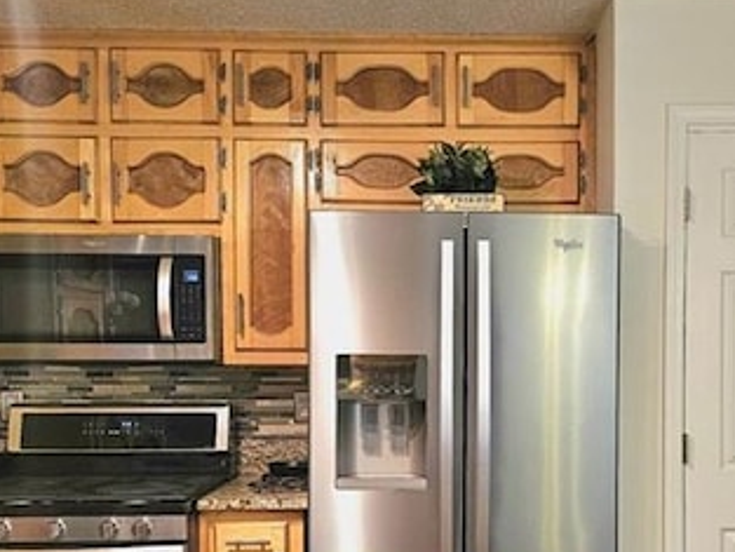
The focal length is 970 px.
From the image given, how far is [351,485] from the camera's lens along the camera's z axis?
2798 mm

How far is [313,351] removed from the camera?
2837mm

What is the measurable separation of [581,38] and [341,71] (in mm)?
826

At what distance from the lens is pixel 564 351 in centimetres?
274

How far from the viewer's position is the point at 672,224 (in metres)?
2.93

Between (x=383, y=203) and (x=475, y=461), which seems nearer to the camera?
(x=475, y=461)

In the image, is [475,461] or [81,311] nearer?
[475,461]

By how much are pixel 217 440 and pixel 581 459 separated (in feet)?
4.74

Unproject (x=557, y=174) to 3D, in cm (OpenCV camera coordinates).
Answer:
(65, -35, 333)

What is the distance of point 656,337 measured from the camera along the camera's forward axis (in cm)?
293

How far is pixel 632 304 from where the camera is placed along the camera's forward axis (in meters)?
2.95

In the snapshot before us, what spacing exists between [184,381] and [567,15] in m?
1.89

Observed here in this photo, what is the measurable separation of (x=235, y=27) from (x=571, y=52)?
3.70 feet

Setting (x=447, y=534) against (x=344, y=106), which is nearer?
(x=447, y=534)

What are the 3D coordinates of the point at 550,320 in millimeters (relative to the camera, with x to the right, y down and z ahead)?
(525, 126, 2755)

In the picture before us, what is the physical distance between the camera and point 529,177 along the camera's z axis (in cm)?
335

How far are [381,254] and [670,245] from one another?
890mm

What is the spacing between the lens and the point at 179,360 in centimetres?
339

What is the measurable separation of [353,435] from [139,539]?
72 centimetres

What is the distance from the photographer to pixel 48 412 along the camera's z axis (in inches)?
144

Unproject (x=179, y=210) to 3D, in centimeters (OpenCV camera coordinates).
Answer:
(-63, -21, 349)
